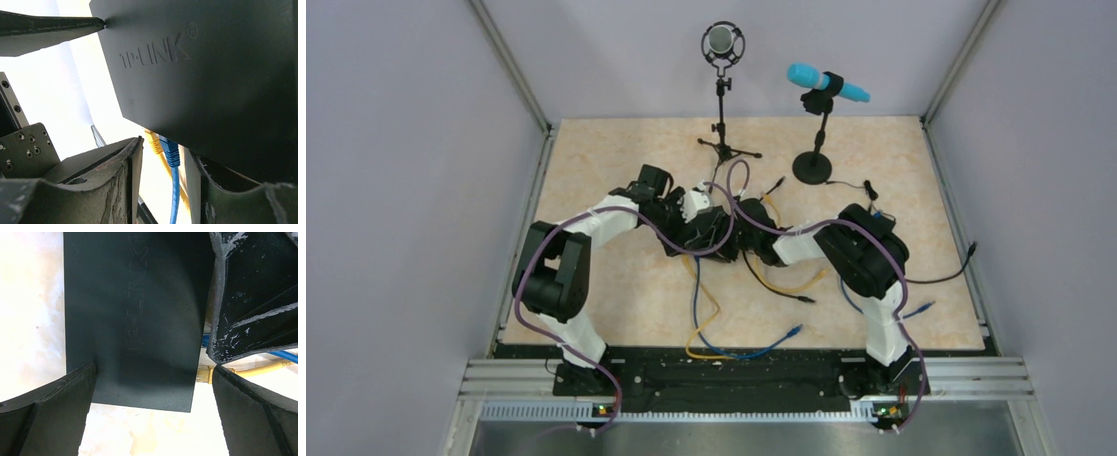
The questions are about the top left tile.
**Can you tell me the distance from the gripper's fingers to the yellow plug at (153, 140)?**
2.3 cm

